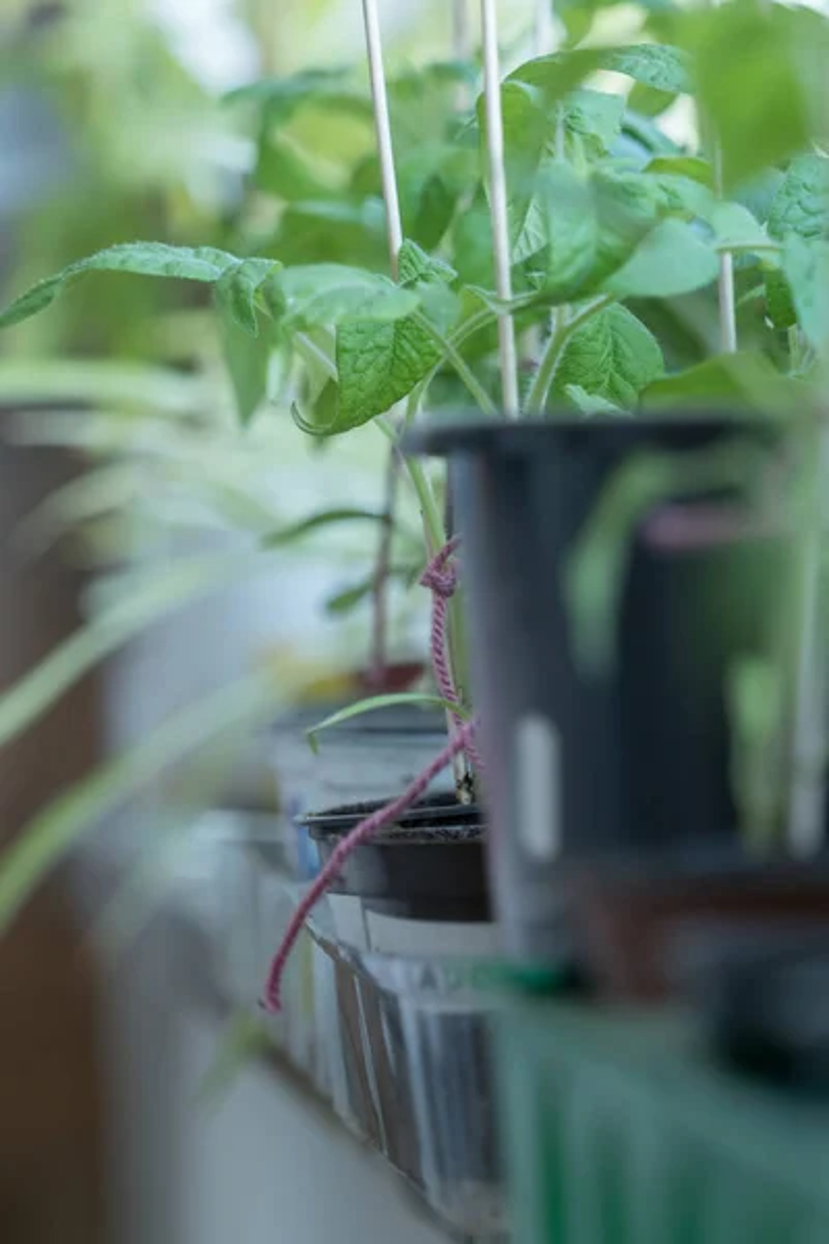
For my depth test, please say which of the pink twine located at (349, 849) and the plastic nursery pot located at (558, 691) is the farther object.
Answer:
The farther one is the pink twine.
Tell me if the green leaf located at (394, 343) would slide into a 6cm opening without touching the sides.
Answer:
yes
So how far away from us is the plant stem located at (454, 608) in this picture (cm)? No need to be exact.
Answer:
It's about 61cm away.
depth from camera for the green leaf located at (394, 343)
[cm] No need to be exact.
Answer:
Roughly 52cm.
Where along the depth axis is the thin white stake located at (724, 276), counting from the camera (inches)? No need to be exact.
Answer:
22in from the camera.
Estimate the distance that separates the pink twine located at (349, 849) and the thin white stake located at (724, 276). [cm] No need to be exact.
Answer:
Around 18cm.
